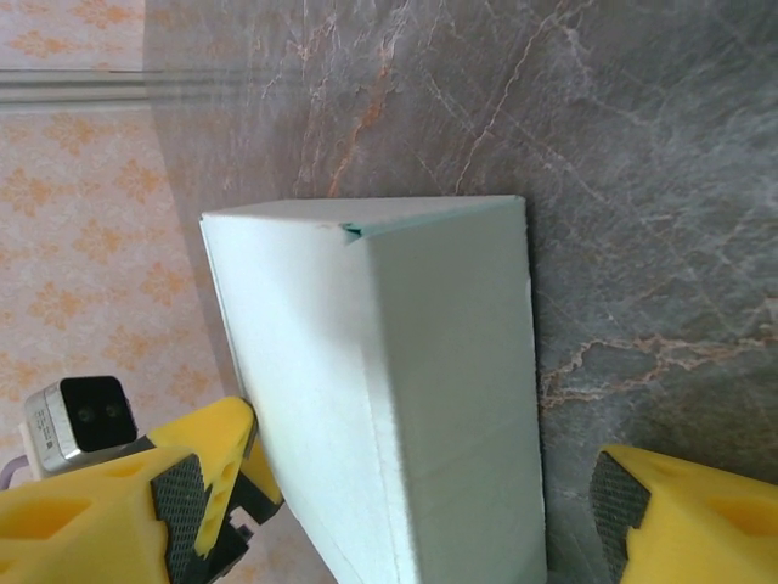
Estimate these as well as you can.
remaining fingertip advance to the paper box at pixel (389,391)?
I'd say 0.3 in.

